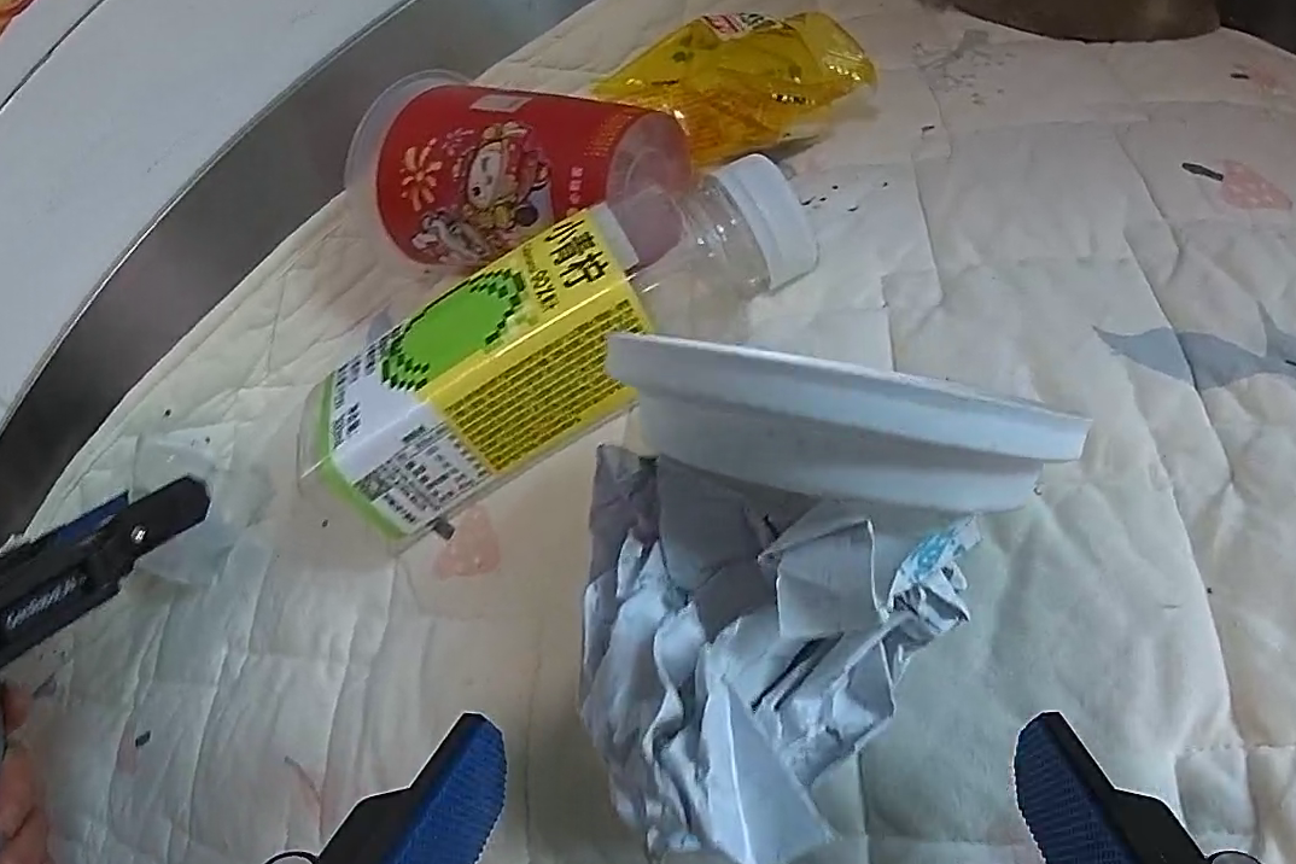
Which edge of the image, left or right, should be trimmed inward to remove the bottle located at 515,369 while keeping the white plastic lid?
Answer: left
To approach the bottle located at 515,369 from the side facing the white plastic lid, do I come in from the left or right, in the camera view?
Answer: right
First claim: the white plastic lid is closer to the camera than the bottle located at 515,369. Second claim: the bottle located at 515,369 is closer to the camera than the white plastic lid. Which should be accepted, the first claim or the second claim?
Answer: the first claim
